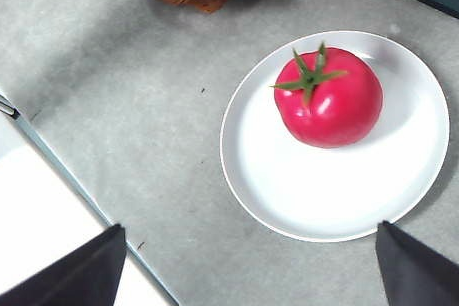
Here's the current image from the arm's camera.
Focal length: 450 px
(1) Gripper pointing at the tomato at x=328, y=94 with under 3.6 centimetres of offset from its axis? (yes/no)
Solution: No.
(2) how far left-right is the plate at x=313, y=194 relative to the hand
Roughly is fine. Say it as you would aloud.
Solution: Right: five centimetres.
(3) depth from camera for the tomato at x=328, y=94
Roughly is fine. Say it as you would aloud.
Solution: Thirty-two centimetres.
